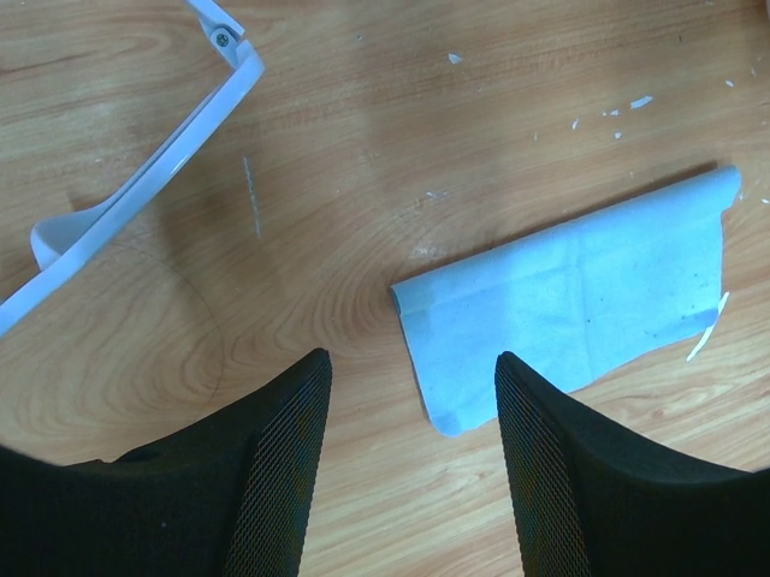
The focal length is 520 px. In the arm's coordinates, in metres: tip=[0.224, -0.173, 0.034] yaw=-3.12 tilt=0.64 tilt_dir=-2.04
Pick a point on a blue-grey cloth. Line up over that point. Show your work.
Blue-grey cloth: at (579, 299)
Spot straight below the gripper: (383, 324)
Offset right in the picture ~ 0.075 m
Offset up in the picture ~ 0.002 m
Picture right, in the arm's axes = (cos(yaw), sin(yaw)) = (cos(-3.12), sin(-3.12)) = (-1.000, -0.022)
Picture up, in the arm's axes = (-sin(yaw), cos(yaw)) = (0.022, -1.000)
Move = offset right * picture right + offset up * picture up = 0.075 * (-1.000, -0.022) + 0.002 * (0.022, -1.000) = (-0.075, -0.004) m
New position = tip + move = (0.224, -0.173) + (-0.075, -0.004) = (0.149, -0.177) m
Length of the move = sqrt((-0.075)**2 + (-0.004)**2) = 0.075 m
Lined up already (within 0.02 m)? 0.075 >= 0.02, so no
